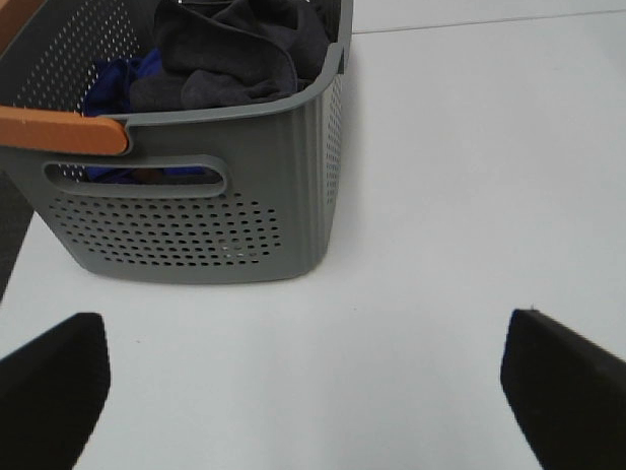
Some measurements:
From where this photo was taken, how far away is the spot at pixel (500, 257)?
0.438 m
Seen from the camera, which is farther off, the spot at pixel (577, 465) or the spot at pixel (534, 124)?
the spot at pixel (534, 124)
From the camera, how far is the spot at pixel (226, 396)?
0.378 m
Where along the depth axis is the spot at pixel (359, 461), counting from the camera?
0.344 m
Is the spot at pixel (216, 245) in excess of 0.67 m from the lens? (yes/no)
no
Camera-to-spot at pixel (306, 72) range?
0.511 m
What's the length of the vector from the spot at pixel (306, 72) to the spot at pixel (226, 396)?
0.322 m
